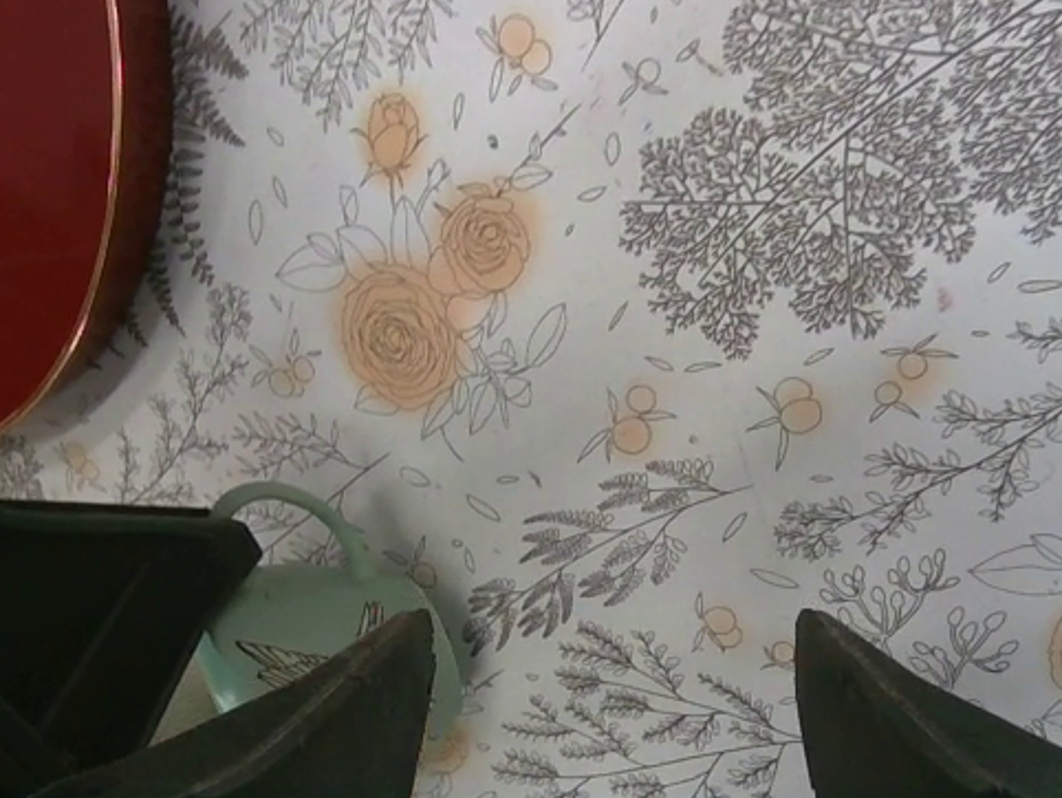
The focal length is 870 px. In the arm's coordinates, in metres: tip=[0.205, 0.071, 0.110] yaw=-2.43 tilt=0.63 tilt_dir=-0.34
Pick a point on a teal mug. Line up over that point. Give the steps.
Teal mug: pixel (294, 613)
Spot straight below the gripper: (740, 474)
Gap right in the picture ~ -0.108 m
Gap up in the picture ~ -0.035 m
Picture right, in the arm's axes = (cos(yaw), sin(yaw)) = (cos(-2.43), sin(-2.43)) = (-0.757, -0.653)
Picture up, in the arm's axes = (-sin(yaw), cos(yaw)) = (0.653, -0.757)
Move = gap right * picture right + gap up * picture up = -0.108 * (-0.757, -0.653) + (-0.035) * (0.653, -0.757) = (0.059, 0.097) m
Target = tip + move = (0.205, 0.071) + (0.059, 0.097) = (0.264, 0.168) m
Distance to move = sqrt(0.059**2 + 0.097**2) = 0.114 m
Lined up to begin with (within 0.02 m)? 0.114 >= 0.02, so no
